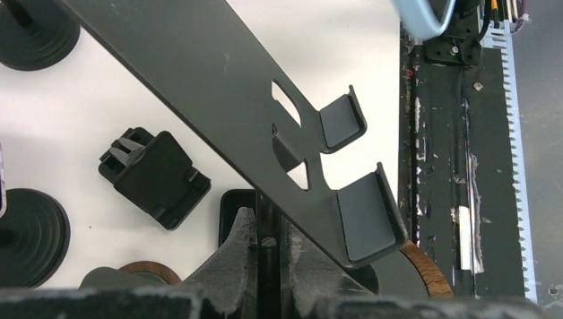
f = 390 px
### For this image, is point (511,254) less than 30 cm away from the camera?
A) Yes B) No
B) No

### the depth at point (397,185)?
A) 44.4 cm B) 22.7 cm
A) 44.4 cm

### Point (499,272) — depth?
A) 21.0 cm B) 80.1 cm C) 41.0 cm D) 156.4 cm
C) 41.0 cm

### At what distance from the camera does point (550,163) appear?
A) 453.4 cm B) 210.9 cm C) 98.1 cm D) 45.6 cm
D) 45.6 cm

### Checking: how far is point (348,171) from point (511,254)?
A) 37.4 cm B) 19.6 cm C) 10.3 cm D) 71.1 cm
B) 19.6 cm

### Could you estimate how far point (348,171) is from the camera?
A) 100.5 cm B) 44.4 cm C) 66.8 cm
B) 44.4 cm

